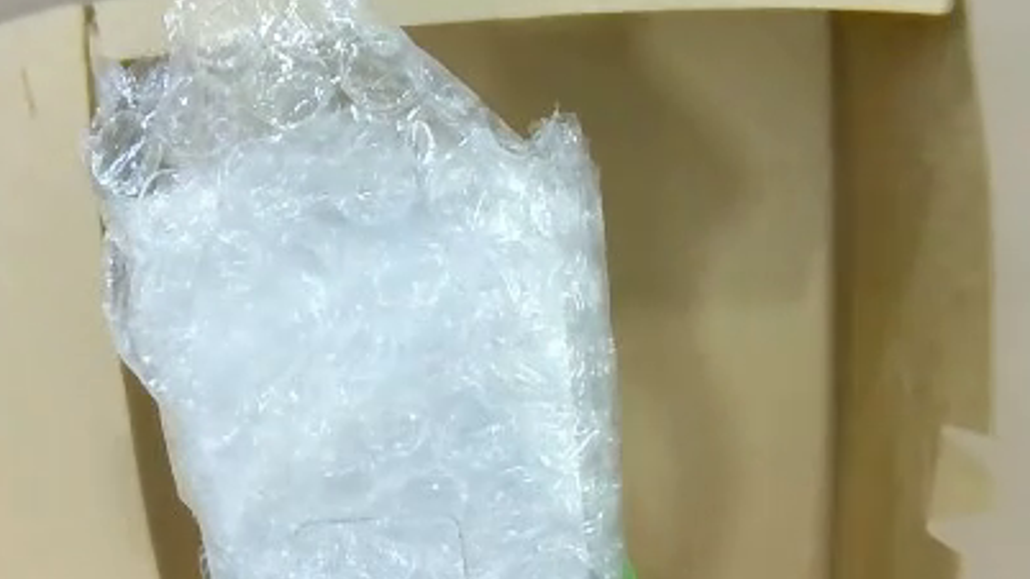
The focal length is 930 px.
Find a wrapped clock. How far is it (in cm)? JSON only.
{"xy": [370, 441], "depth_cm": 10.3}
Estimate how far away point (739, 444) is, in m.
0.272
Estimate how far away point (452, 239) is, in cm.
9.9
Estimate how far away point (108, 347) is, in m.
0.192
